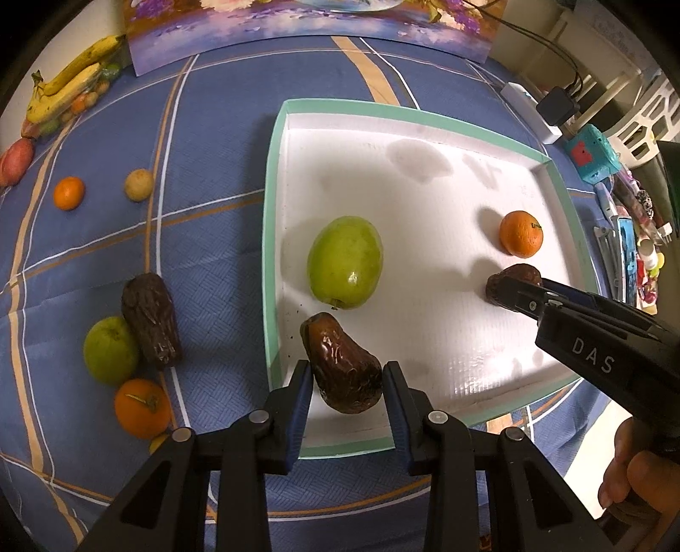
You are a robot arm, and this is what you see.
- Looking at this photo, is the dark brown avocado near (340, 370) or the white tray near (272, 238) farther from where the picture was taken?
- the white tray
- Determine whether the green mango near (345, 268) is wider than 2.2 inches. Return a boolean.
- false
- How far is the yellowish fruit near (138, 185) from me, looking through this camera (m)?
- approx. 0.132 meters
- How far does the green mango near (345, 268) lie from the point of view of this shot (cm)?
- approx. 12.0 centimeters
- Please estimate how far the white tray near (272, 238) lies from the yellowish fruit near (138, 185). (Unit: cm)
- approx. 12.2 centimeters
